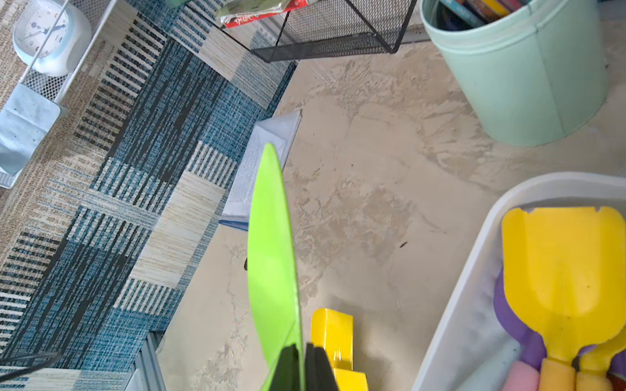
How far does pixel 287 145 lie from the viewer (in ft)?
2.00

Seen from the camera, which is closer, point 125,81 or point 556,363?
point 556,363

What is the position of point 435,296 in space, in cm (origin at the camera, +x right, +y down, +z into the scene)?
(12.6, 9.7, 32.6)

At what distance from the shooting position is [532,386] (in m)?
0.22

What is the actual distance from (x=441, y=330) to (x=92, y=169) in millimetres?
644

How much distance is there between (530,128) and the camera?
29.1cm

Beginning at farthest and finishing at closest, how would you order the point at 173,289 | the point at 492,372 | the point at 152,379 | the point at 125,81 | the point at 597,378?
the point at 173,289
the point at 152,379
the point at 125,81
the point at 492,372
the point at 597,378

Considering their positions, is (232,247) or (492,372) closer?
(492,372)

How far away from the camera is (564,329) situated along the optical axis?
8.52 inches

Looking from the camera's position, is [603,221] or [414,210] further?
[414,210]

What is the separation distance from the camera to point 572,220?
0.735ft

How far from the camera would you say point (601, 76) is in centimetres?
27.2

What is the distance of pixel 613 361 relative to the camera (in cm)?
20.5

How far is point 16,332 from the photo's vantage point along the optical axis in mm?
576

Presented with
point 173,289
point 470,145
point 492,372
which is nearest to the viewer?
point 492,372

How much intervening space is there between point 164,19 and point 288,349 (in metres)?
0.68

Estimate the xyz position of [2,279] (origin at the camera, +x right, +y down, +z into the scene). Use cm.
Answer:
(-56.8, 14.3, 54.2)

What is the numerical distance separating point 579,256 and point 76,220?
74.4 centimetres

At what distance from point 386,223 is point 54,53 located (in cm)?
52.2

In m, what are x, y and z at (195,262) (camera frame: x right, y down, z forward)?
(-0.292, 0.155, 0.758)

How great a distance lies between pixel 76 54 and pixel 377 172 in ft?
1.57

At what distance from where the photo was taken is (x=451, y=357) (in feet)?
0.83

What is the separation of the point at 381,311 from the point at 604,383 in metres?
0.19
